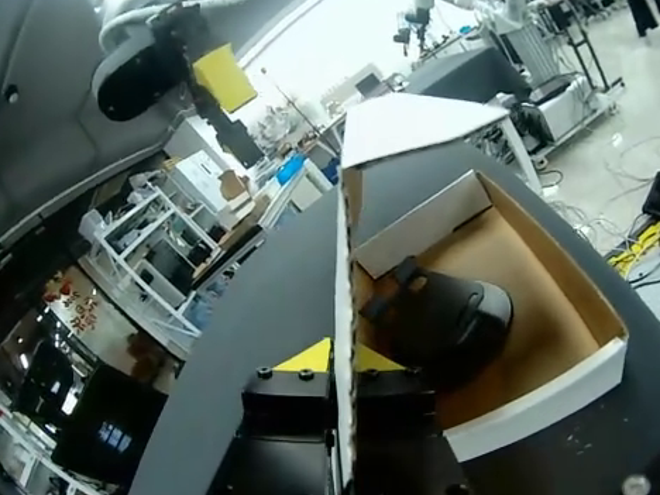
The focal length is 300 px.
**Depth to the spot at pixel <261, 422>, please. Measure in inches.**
2.7 inches

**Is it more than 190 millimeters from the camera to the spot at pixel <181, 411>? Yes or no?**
Yes

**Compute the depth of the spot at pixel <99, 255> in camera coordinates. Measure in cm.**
254.5 centimeters

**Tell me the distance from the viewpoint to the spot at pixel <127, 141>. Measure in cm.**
327.7 centimeters

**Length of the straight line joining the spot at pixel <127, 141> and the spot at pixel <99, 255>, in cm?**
176.7 centimeters

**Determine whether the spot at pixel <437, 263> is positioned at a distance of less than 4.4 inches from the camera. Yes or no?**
No

